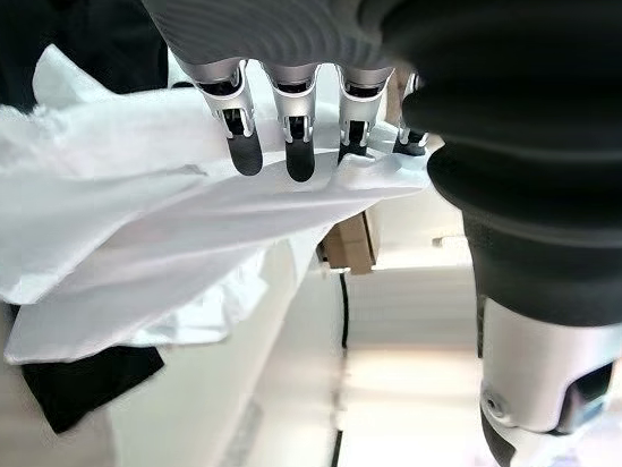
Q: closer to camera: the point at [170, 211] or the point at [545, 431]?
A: point at [545, 431]
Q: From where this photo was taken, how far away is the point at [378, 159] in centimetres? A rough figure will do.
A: 17
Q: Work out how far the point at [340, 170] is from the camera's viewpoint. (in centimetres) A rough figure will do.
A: 17
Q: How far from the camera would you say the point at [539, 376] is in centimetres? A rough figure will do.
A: 8
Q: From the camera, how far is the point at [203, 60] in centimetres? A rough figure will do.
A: 10
